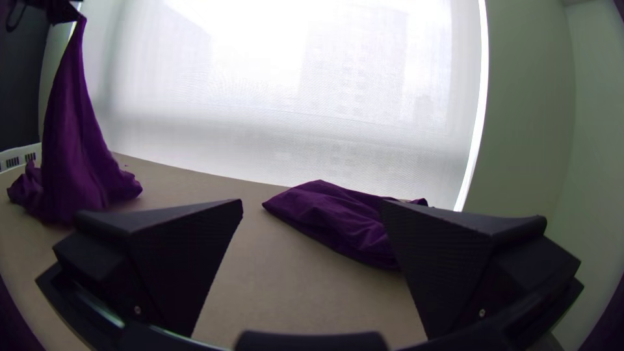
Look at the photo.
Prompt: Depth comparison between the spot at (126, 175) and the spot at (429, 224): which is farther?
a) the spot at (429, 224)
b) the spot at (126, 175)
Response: b) the spot at (126, 175)

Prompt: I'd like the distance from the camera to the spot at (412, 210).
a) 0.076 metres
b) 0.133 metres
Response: a) 0.076 metres

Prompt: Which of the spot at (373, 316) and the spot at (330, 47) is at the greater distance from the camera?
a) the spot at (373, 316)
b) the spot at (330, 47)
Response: b) the spot at (330, 47)

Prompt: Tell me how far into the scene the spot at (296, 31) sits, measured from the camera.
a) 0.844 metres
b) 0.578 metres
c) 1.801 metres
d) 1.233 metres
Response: b) 0.578 metres

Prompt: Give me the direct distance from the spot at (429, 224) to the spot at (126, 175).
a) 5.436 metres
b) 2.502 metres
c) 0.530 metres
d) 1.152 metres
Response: c) 0.530 metres

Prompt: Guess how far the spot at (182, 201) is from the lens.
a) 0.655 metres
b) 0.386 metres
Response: b) 0.386 metres

